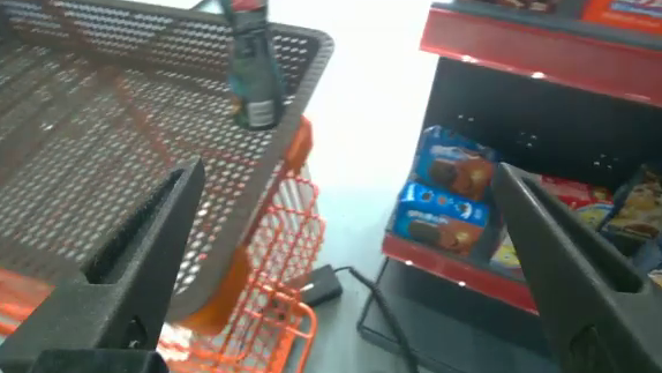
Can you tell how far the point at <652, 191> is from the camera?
roughly 49.3 centimeters
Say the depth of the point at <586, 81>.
roughly 31.2 centimeters
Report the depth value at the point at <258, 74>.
roughly 33.6 centimeters
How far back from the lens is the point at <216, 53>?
roughly 43.6 centimeters
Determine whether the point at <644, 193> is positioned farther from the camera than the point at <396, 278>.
no
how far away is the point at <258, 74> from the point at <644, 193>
roughly 50.6 centimeters
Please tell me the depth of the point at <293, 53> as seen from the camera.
roughly 40.2 centimeters
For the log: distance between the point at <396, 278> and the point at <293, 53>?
roughly 62.7 centimeters
